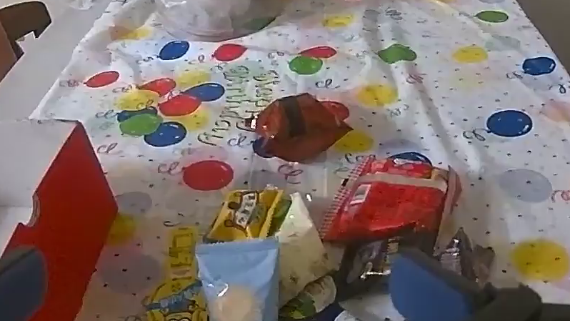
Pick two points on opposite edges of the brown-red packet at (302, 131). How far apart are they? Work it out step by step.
Physical size ~ 6.5 cm
Edge pixels: (299, 162), (306, 94)
Size in pixels = sqrt((306 - 299)**2 + (162 - 94)**2) = 68 px
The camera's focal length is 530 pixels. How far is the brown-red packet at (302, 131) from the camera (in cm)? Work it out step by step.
Distance from the camera = focal length * physical size / size in pixels = 530 * 6.5 / 68 = 50.7 cm
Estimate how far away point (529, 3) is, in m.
0.849
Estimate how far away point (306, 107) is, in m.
0.496
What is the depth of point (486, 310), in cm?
7.5
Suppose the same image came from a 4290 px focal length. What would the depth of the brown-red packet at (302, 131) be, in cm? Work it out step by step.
Distance from the camera = focal length * physical size / size in pixels = 4290 * 6.5 / 68 = 410.1 cm
